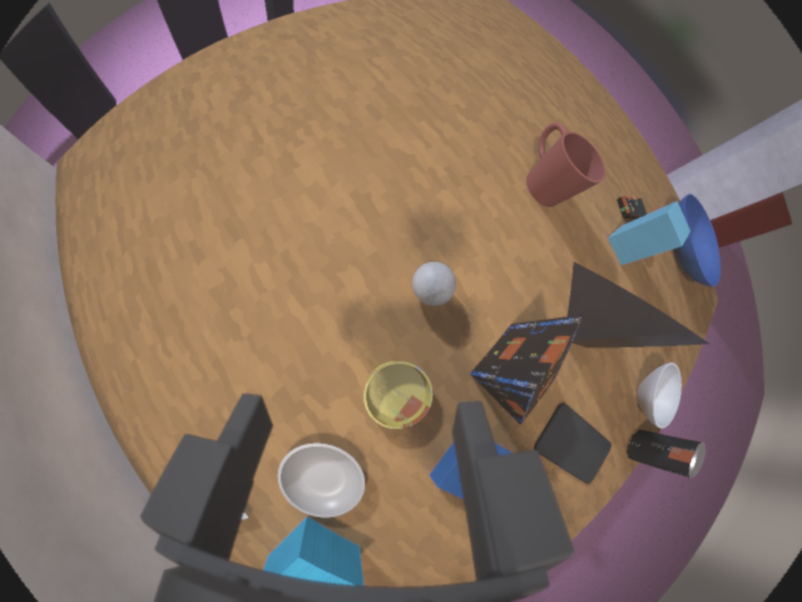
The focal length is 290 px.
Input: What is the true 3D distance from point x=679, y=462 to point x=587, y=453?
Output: 5.9 inches
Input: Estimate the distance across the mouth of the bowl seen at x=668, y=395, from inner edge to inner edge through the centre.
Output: 3.8 inches
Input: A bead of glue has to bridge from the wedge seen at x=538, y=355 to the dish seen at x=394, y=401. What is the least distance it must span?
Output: 1.9 inches
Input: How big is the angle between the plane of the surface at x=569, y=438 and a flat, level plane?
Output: 0 degrees
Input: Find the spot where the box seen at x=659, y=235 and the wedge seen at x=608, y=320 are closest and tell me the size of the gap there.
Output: 2.6 inches
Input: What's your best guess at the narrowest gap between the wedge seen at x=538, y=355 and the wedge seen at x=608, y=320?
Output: 1.6 inches
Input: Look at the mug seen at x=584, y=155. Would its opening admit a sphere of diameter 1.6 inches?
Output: Yep
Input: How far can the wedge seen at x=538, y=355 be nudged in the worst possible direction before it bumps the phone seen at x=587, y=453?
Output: 1.1 inches
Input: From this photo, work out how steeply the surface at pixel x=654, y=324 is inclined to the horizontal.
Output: 90 degrees
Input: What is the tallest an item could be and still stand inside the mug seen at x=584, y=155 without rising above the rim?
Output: 3.4 inches
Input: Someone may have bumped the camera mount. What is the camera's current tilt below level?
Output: 77 degrees
